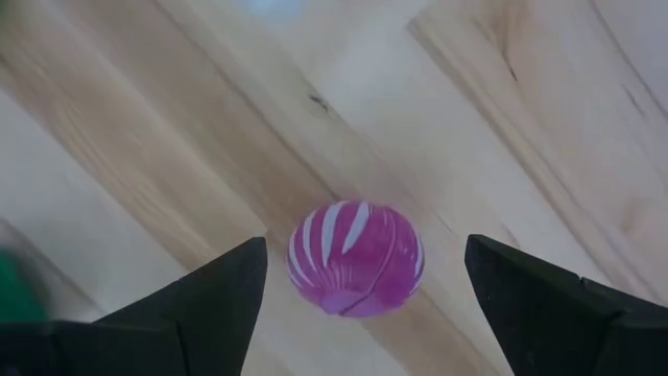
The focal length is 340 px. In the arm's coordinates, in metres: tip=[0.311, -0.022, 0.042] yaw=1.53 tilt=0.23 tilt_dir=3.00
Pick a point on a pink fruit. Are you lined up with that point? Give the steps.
Pink fruit: pixel (356, 255)
Where the gripper would land: (364, 237)
Offset right in the picture: about -0.003 m
Offset up in the picture: about -0.006 m
Picture right, in the arm's axes = (cos(yaw), sin(yaw)) = (cos(1.53), sin(1.53)) = (0.041, 0.999)
Picture up, in the arm's axes = (-sin(yaw), cos(yaw)) = (-0.999, 0.041)
Move = offset right * picture right + offset up * picture up = -0.003 * (0.041, 0.999) + (-0.006) * (-0.999, 0.041) = (0.006, -0.003) m
New position = tip + move = (0.311, -0.022) + (0.006, -0.003) = (0.317, -0.025) m
Distance to move = sqrt(0.006^2 + (-0.003)^2) = 0.007 m
Lined up (within 0.02 m)? 0.007 < 0.02, so yes
